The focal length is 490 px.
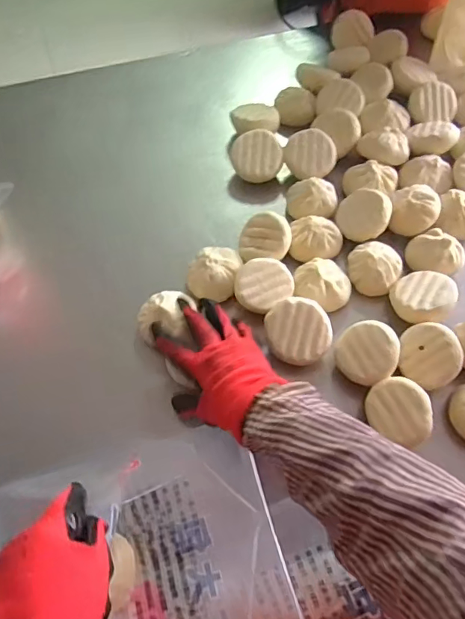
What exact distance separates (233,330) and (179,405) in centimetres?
11.1

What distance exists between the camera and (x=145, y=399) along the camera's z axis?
60.7 cm

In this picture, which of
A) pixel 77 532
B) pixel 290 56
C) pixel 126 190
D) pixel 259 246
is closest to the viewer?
pixel 77 532

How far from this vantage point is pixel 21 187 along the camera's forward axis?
2.482 feet

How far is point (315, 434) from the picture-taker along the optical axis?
41.0 centimetres

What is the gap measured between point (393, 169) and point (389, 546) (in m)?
0.555

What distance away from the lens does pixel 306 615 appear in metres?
0.477

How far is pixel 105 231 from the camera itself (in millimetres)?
723

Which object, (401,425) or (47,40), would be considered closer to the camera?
(401,425)

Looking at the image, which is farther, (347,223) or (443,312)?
(347,223)

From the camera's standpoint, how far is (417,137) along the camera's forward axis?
0.732m

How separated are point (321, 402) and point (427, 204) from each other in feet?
1.188

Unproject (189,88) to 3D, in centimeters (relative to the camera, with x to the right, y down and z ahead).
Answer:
(-7.8, -40.4, 87.9)

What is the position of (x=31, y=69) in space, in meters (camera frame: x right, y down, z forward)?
(-0.922, -1.103, 2.207)

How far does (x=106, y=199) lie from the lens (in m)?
0.751

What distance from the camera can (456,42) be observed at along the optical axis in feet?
2.850

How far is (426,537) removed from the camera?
0.315 metres

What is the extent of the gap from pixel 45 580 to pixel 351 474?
22.0 cm

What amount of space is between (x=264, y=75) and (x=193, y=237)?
0.397 metres

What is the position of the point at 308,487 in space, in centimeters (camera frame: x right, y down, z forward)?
(6.1, 14.3, 39.6)

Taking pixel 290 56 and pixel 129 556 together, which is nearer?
pixel 129 556

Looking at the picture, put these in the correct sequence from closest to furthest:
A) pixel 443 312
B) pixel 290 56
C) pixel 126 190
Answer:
pixel 443 312, pixel 126 190, pixel 290 56

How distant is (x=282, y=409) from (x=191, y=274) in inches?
10.58
